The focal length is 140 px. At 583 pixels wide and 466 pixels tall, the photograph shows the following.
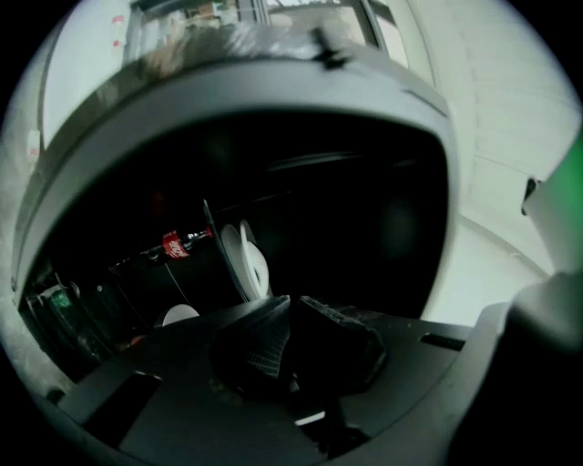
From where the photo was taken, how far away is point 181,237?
179 millimetres

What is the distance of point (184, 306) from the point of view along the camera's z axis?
0.219m

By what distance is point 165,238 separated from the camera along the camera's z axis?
166 millimetres

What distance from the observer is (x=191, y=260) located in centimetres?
23.2

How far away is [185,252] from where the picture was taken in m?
0.185

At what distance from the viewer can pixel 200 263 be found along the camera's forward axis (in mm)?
239

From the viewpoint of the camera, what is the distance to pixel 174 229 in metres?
0.174

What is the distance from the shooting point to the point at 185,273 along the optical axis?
23.3 cm
